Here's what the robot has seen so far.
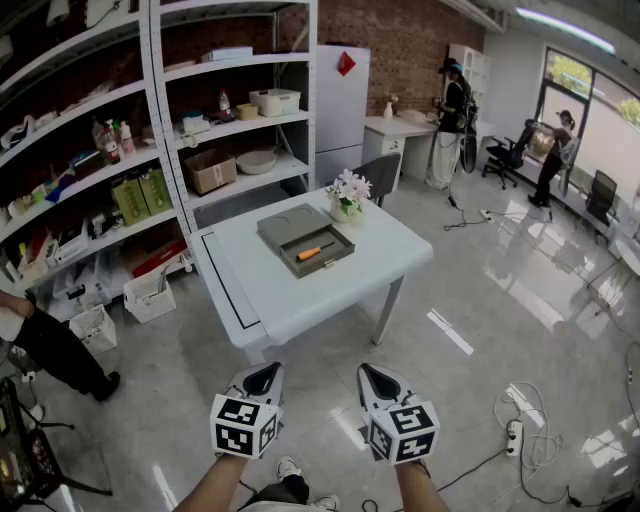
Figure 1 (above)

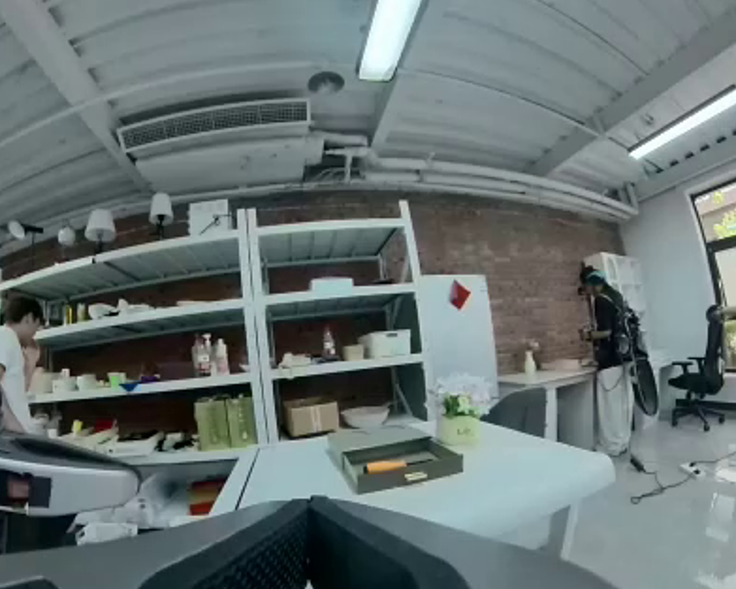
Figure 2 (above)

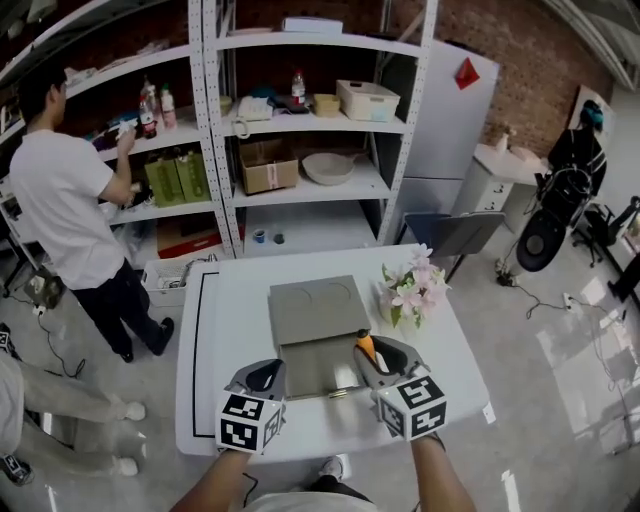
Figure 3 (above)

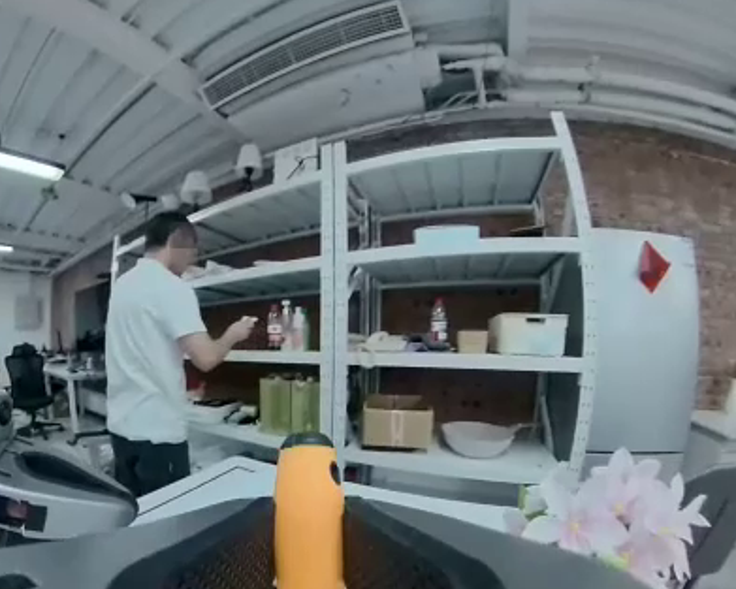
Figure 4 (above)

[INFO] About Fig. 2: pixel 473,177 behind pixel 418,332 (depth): 0.9 meters
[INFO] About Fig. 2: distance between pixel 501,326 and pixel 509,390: 0.8 meters
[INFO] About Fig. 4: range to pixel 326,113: 1.8 meters
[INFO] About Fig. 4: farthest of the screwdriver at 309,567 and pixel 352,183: pixel 352,183
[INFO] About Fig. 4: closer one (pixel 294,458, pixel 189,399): pixel 294,458
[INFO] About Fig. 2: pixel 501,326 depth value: 2.7 meters
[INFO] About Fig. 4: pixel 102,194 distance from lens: 2.4 meters
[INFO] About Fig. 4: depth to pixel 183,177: 2.6 meters
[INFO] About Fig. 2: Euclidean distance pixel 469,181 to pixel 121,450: 3.4 meters
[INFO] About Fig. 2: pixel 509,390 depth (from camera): 2.1 meters
